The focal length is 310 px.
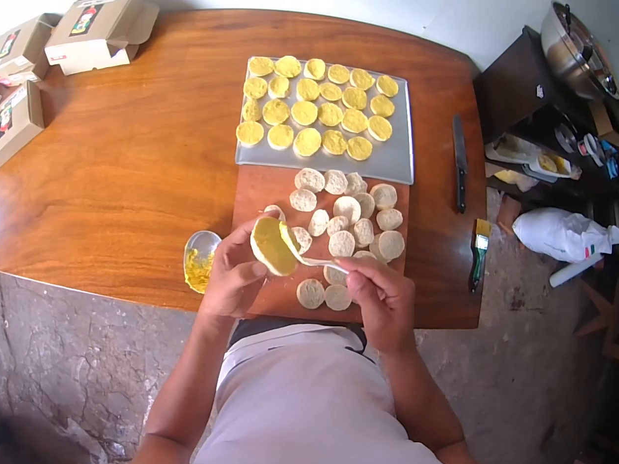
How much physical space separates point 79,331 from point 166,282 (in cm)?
122.0

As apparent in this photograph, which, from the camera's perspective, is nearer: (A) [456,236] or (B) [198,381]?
(B) [198,381]

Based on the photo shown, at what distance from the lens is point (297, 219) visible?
0.695 m

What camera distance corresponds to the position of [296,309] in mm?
670

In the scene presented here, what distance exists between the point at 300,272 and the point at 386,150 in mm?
390

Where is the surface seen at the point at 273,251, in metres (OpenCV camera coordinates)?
(-0.039, 0.022, 0.331)

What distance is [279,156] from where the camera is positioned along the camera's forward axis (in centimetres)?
73.8

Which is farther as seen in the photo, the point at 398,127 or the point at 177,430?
the point at 398,127

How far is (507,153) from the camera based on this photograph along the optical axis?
1082mm

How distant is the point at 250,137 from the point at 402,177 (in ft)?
1.295

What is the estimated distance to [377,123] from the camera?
2.456ft

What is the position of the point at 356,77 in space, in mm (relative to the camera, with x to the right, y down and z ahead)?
(142, -424, 757)

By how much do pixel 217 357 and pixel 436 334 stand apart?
4.815 ft

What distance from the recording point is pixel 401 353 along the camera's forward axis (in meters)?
0.318

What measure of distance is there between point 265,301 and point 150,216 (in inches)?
13.80

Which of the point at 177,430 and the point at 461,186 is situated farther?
the point at 461,186

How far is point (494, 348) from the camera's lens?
1.542m

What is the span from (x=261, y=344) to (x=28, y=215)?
774mm

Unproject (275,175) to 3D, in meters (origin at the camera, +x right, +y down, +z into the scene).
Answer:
(-0.078, -0.132, 0.697)

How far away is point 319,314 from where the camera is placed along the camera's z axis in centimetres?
67.2

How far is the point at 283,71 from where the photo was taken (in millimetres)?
744
